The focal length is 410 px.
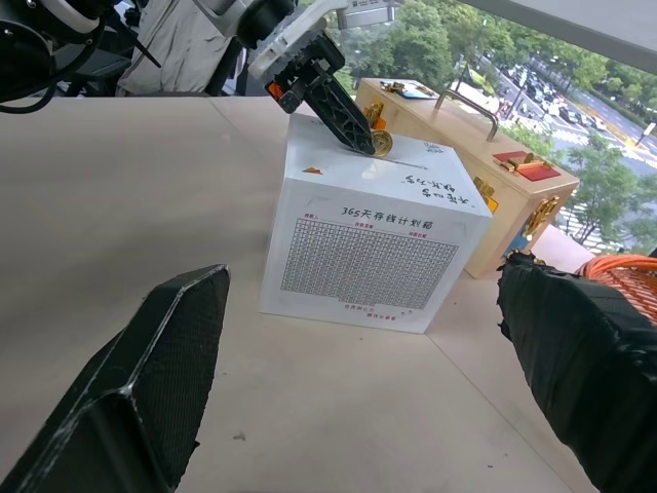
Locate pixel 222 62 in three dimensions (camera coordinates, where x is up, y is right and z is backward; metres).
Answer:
(0.438, -0.241, -0.957)

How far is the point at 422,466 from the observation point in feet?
0.955

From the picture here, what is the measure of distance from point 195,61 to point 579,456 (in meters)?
1.119

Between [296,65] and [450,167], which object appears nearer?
[296,65]

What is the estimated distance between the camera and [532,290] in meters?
0.086

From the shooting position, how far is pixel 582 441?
0.070m

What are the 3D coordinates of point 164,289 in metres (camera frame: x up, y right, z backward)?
(-0.008, -0.030, -0.076)

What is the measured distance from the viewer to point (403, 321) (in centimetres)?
37.8

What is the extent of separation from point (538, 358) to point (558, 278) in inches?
0.67

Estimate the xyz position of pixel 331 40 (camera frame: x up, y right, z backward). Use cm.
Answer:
(15.1, 0.6, -29.6)

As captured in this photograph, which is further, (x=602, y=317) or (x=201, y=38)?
(x=201, y=38)

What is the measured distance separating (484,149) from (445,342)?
0.716 feet

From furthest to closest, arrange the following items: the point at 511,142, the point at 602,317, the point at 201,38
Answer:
1. the point at 201,38
2. the point at 511,142
3. the point at 602,317

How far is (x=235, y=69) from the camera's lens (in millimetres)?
1000

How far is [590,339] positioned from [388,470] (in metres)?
0.259

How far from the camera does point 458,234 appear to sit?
320 mm

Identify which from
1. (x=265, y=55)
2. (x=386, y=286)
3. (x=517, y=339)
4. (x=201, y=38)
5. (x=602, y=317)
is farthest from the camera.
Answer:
(x=201, y=38)

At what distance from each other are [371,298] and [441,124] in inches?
9.71

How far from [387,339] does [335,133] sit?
193 millimetres

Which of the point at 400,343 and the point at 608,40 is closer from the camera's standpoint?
the point at 400,343

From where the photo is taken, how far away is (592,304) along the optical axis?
0.070 meters

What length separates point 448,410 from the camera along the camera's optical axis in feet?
1.097

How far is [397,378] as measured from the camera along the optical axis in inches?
13.67
